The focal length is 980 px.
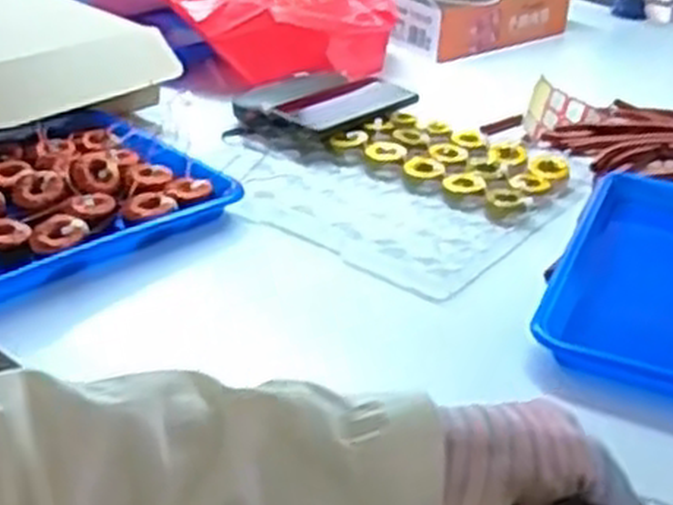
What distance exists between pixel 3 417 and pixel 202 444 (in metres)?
0.073

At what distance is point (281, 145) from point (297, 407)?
0.626m

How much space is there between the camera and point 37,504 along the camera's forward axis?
35.5 cm

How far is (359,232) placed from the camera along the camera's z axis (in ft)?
2.844

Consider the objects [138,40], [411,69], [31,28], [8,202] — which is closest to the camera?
[8,202]

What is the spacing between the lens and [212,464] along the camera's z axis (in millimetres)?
379

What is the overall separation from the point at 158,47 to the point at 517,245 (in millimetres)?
439

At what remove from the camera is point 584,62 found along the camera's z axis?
4.759ft

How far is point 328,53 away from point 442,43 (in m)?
0.214

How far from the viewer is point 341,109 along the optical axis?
114.8 centimetres

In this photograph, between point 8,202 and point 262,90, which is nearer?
point 8,202

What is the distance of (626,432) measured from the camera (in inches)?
26.53

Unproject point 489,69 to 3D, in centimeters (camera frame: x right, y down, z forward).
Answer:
(22.5, -26.9, 143.6)

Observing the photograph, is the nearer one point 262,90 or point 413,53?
point 262,90

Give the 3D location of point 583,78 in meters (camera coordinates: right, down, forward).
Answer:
(0.367, -0.259, 1.447)

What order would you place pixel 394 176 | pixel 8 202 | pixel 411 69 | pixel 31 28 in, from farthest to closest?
1. pixel 411 69
2. pixel 31 28
3. pixel 394 176
4. pixel 8 202

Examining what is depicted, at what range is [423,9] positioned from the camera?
1.250 m

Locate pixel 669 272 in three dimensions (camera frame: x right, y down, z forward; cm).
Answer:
(28.5, 1.8, 83.1)

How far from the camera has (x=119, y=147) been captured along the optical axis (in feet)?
3.007

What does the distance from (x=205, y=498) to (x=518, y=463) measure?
131 mm

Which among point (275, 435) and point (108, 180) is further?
point (108, 180)

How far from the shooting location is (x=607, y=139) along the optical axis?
104.8 centimetres

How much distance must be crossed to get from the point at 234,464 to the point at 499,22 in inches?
40.31
